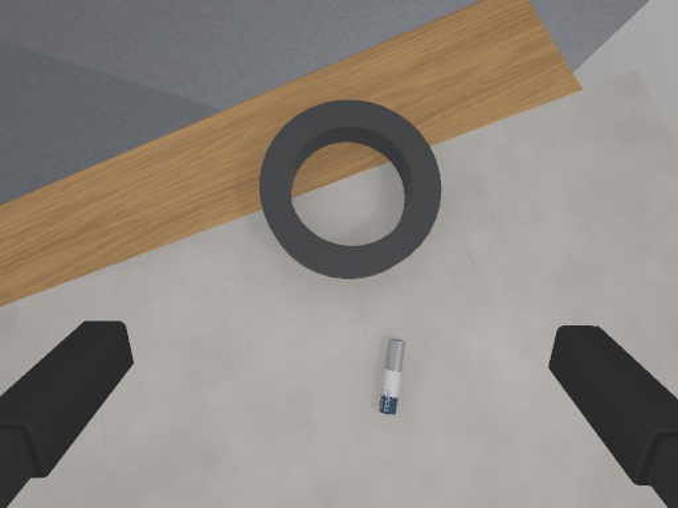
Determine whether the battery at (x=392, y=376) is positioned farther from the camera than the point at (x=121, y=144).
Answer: nope
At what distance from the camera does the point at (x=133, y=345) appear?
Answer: 25.5 centimetres, roughly.
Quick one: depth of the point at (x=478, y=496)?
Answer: It's 25.2 centimetres away.
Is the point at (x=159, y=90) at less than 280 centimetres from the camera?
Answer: yep
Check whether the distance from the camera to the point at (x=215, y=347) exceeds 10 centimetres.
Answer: yep
